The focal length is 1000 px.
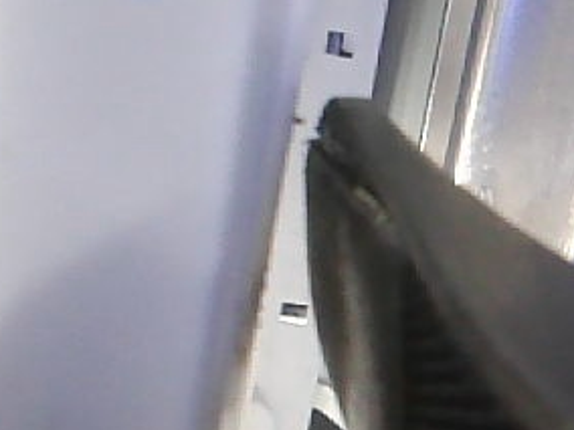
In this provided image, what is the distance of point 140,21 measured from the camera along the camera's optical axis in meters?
0.082

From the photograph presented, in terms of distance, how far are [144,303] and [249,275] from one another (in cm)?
1.1

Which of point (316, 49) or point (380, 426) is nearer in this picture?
point (380, 426)

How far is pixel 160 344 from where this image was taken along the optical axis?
0.087 m

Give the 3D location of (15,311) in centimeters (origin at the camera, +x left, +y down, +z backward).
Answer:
(2.2, 0.8, -8.6)

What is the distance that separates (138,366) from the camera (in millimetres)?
87

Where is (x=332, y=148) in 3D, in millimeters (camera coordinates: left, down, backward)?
(-5, -8, -113)

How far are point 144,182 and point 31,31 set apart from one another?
15 millimetres

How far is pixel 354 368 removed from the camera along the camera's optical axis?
0.106 m

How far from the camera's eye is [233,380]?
93 millimetres

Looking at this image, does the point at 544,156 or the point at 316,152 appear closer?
the point at 316,152

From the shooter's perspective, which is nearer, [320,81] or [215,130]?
[215,130]

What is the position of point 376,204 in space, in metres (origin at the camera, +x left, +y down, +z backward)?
(-0.008, -0.001, -0.095)

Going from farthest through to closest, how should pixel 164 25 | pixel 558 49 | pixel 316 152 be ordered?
1. pixel 558 49
2. pixel 316 152
3. pixel 164 25

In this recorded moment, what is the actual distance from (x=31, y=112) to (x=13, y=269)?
0.51 inches

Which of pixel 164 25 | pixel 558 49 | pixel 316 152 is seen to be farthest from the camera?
pixel 558 49

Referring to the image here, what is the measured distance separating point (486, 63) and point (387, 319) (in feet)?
0.471

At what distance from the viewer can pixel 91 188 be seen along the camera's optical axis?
8.5 cm

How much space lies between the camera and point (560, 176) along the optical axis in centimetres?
22.1

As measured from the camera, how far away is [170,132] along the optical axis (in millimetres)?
85

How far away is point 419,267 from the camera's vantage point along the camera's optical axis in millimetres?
81

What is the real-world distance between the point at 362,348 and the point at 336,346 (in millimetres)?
15

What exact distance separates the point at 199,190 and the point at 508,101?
5.80 inches
